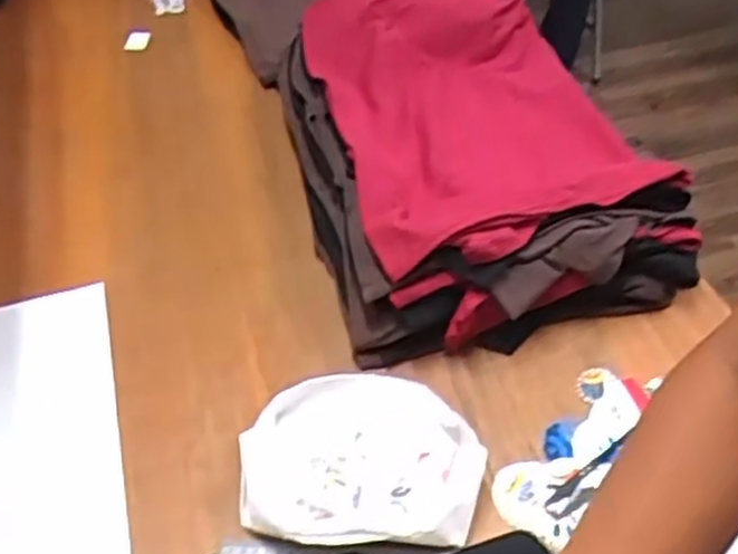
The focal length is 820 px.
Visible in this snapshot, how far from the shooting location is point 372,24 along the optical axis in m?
1.030

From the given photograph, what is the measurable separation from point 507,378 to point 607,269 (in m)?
0.141

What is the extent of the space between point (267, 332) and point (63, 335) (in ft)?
0.746

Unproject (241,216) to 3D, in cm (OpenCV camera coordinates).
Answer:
(-16.7, -8.0, 108.6)

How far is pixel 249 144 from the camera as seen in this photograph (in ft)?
3.665

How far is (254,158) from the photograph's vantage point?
3.656ft

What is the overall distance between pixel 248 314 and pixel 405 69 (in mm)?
367

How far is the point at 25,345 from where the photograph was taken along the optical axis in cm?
87.6

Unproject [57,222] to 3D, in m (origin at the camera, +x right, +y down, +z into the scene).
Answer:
(-0.401, -0.070, 1.067)

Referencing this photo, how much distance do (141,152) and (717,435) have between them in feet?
2.908

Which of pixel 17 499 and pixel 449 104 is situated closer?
pixel 17 499

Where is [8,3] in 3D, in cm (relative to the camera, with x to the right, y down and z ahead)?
(-57.6, -43.6, 132.4)

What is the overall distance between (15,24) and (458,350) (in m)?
0.972

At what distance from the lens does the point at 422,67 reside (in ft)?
3.310

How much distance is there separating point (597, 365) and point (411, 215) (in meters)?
0.233

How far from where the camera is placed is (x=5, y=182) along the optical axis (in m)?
1.062

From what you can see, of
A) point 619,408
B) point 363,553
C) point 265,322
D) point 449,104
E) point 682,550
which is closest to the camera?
point 682,550

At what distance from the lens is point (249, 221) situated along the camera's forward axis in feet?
3.546

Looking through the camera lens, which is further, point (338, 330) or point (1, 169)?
point (1, 169)

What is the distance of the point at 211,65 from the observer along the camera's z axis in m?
1.156

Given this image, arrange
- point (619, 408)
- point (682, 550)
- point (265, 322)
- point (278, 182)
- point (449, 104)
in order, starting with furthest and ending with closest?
point (278, 182) → point (449, 104) → point (265, 322) → point (619, 408) → point (682, 550)

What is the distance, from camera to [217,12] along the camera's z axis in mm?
1272

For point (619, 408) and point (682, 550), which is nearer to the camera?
point (682, 550)
